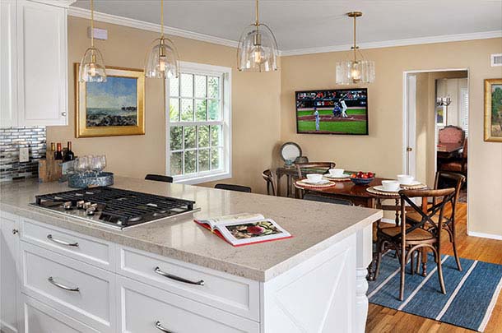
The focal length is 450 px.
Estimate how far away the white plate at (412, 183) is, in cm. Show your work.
Endpoints: (401, 185), (420, 182)
True span ≈ 18.4 cm
Apparent span = √((420 − 401)² + (185 − 182)²) = 19 px
Depth = focal length × true span ÷ apparent span = 450 × 18.4 ÷ 19 = 435.8 cm
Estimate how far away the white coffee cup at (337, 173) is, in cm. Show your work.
Endpoints: (329, 172), (344, 172)
True span ≈ 16.0 cm
Apparent span = 344 − 329 = 15 px
Depth = focal length × true span ÷ apparent span = 450 × 16.0 ÷ 15 = 480.0 cm
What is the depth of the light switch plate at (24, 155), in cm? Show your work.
Endpoints: (24, 146), (24, 162)
True span ≈ 12.2 cm
Apparent span = 162 − 146 = 16 px
Depth = focal length × true span ÷ apparent span = 450 × 12.2 ÷ 16 = 343.1 cm
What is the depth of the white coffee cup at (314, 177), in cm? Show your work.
Endpoints: (306, 178), (322, 178)
True span ≈ 15.7 cm
Apparent span = 322 − 306 = 16 px
Depth = focal length × true span ÷ apparent span = 450 × 15.7 ÷ 16 = 441.6 cm
